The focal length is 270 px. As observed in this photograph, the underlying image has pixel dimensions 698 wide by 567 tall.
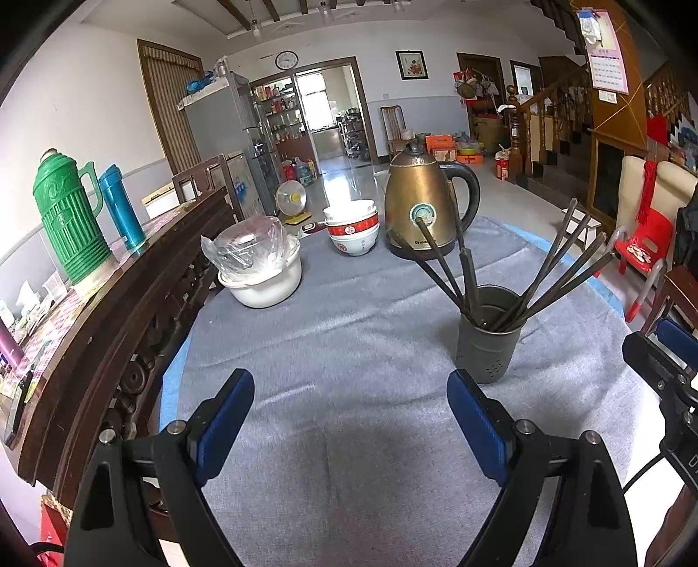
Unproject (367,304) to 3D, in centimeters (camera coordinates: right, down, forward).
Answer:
(3.4, 0.8, 47.0)

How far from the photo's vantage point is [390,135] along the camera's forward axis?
3.839 meters

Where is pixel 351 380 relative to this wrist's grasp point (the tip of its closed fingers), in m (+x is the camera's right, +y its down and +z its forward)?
(0.004, 0.075, 0.223)

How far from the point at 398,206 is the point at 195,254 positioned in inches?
20.80

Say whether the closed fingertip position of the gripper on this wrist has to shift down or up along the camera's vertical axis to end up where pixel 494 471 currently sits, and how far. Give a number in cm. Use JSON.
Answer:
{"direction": "down", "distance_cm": 1.8}

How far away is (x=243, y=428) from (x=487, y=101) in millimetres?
5607

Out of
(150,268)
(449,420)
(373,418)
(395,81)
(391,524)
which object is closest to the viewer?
(391,524)

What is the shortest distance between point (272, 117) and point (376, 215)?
4.336 meters

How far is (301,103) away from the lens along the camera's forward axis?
3.500 meters

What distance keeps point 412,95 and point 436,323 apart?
15.510 ft

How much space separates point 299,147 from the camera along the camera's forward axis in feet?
12.785

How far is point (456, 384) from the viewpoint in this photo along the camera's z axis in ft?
0.338

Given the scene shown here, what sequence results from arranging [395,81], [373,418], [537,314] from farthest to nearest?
[395,81] > [537,314] > [373,418]

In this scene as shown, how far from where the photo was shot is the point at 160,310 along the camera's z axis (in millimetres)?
461

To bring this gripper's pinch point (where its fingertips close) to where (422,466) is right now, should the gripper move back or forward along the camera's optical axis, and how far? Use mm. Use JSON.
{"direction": "forward", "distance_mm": 110}

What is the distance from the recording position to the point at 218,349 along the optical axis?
17.90 inches

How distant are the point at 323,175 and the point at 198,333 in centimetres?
430.1

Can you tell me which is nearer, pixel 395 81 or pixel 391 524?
pixel 391 524

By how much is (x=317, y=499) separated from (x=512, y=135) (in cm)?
351.3

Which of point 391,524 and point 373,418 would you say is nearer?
point 391,524

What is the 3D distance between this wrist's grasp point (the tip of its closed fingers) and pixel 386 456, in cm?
19.6

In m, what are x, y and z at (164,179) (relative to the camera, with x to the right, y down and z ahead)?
(-1.600, -1.041, 1.751)

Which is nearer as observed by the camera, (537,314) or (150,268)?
(537,314)

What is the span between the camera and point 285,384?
0.369 m

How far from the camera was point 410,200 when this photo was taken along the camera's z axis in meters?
0.480

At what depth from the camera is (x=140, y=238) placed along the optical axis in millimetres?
518

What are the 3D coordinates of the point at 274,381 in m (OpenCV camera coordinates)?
(-0.110, 0.122, 0.376)
